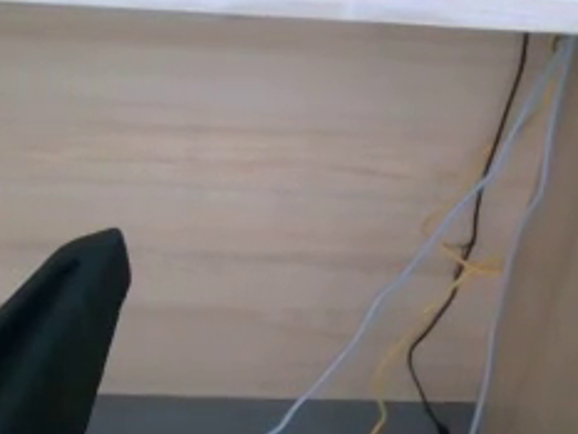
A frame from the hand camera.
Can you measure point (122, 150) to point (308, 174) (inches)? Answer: My estimate is 8.7 inches.
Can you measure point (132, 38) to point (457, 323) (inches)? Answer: My estimate is 22.7 inches.
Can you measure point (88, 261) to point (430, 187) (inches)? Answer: My estimate is 34.8 inches.
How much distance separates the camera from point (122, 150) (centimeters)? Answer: 100.8 centimeters.
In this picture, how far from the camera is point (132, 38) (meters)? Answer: Point (132, 38) sits about 0.913 meters away.
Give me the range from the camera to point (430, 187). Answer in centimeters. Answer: 100.2 centimeters from the camera.
